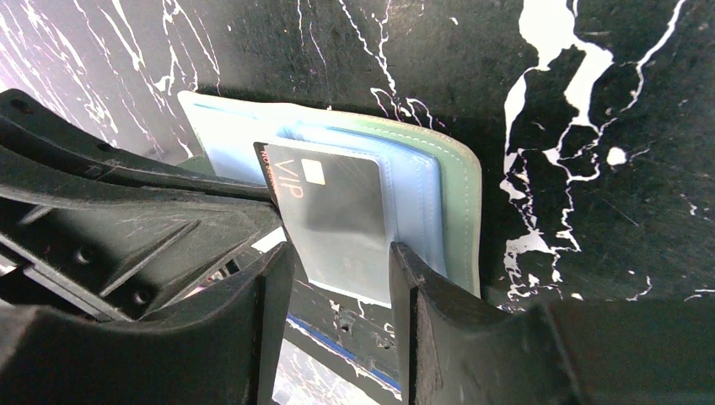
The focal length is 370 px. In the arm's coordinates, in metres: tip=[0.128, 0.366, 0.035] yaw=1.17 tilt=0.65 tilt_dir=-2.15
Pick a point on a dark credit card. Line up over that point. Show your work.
Dark credit card: at (337, 203)
Where the gripper would land: (350, 237)
Gap right in the image ≈ -0.006 m
Gap up in the image ≈ 0.017 m
Image right, in the arm's axes = (cos(yaw), sin(yaw)) = (cos(1.17), sin(1.17)) = (0.390, 0.921)
Image up, in the arm's axes = (-sin(yaw), cos(yaw)) = (-0.921, 0.390)
Move = gap right × image right + gap up × image up = -0.006 × (0.390, 0.921) + 0.017 × (-0.921, 0.390) = (-0.018, 0.001) m
Target = tip + move = (0.128, 0.366) + (-0.018, 0.001) = (0.110, 0.367) m
Length of the move = √((-0.018)² + 0.001²) = 0.018 m
Already lined up (within 0.02 m)? 0.018 < 0.02, so yes
